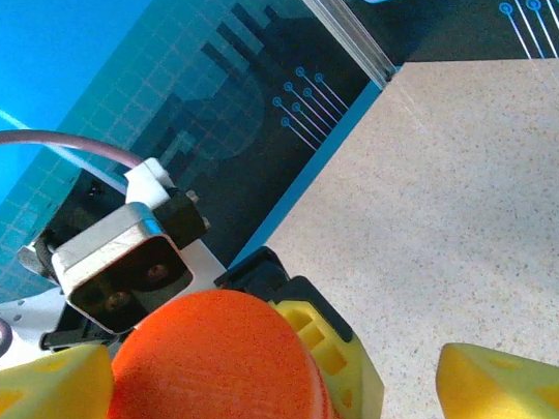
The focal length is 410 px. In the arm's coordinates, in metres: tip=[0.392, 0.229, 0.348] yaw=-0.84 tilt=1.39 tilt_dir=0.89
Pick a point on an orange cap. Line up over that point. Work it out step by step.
Orange cap: pixel (216, 378)
Where the gripper would land: (273, 364)
Offset right in the image ≈ -0.009 m
Offset up in the image ≈ -0.004 m
Image right, in the arm's axes = (cos(yaw), sin(yaw)) = (cos(-0.84), sin(-0.84)) = (0.667, -0.745)
Image up, in the arm's axes = (-sin(yaw), cos(yaw)) = (0.745, 0.667)
Move = offset right × image right + offset up × image up = -0.009 × (0.667, -0.745) + (-0.004) × (0.745, 0.667) = (-0.009, 0.004) m
New position = tip + move = (0.392, 0.229) + (-0.009, 0.004) = (0.383, 0.233) m
Distance to move = √((-0.009)² + 0.004²) = 0.010 m
Lined up already (within 0.02 m)? 0.010 < 0.02, so yes
